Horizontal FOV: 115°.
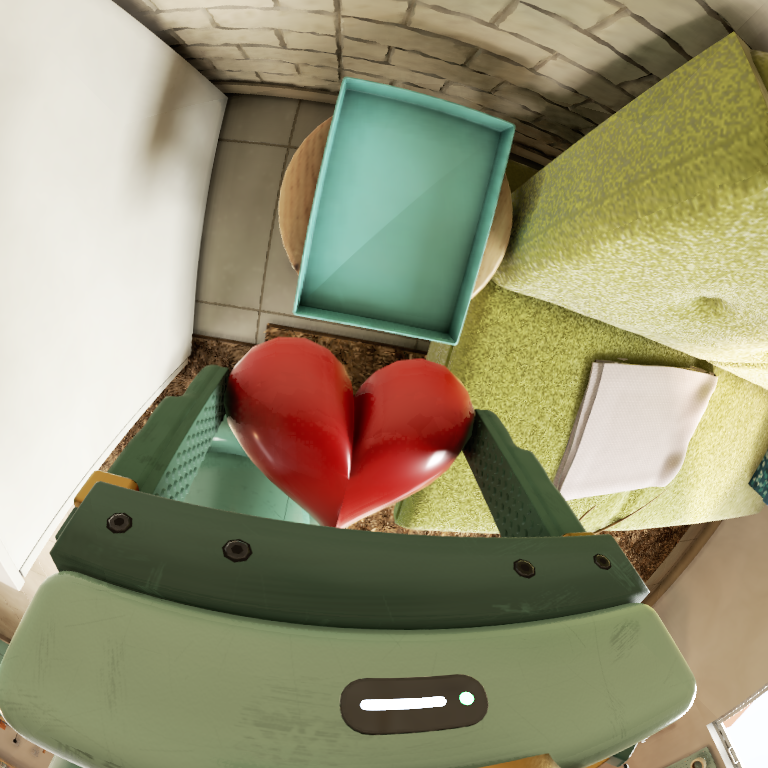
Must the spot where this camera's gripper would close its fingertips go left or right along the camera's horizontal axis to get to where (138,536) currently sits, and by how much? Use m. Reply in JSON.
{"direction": "left", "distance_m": 0.026}

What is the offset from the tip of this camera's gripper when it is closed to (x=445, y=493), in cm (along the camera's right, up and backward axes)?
(13.2, -20.1, -56.4)

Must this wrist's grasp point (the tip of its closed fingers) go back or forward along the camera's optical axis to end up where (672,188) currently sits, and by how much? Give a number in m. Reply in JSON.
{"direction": "forward", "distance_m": 0.048}

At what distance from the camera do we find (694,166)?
6.79 inches

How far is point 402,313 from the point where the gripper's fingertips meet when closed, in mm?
341

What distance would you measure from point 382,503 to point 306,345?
66mm

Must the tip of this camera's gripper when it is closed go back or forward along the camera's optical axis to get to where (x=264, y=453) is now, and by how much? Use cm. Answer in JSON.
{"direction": "back", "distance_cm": 2.3}

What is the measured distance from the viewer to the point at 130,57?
0.293 m

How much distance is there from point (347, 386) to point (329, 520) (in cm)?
5.4

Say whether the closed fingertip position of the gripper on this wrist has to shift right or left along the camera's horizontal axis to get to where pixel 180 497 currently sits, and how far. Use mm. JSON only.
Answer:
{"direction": "left", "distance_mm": 44}

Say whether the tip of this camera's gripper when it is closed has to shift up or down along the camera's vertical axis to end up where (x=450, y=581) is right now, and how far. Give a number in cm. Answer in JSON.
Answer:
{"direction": "down", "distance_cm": 2.2}

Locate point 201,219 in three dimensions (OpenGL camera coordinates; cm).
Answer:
(-42.8, 38.6, -77.3)

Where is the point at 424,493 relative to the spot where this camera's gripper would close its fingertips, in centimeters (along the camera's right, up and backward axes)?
(9.1, -20.0, -56.4)

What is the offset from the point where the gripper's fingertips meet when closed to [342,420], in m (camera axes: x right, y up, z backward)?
(-0.001, -0.002, 0.024)

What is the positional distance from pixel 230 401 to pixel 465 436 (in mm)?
90

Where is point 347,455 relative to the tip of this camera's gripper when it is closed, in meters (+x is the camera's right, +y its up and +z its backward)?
(0.000, -0.014, 0.023)

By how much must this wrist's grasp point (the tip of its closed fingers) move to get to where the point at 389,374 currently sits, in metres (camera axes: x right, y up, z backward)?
(0.015, 0.014, 0.012)

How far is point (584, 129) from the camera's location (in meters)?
0.500

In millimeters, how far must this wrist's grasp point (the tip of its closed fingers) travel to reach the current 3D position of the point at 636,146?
313

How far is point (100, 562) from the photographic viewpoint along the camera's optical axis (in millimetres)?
41
